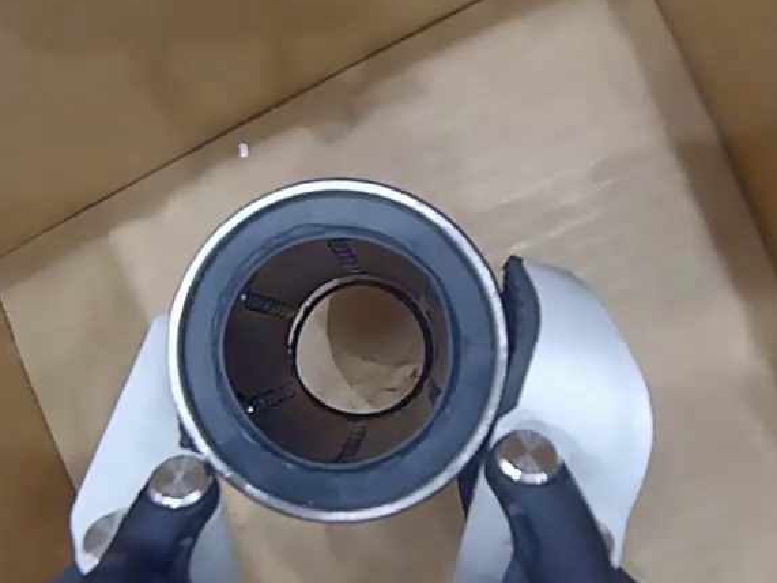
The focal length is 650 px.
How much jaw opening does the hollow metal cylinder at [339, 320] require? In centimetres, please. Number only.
4.9
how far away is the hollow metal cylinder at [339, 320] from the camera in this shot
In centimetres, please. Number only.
18.8
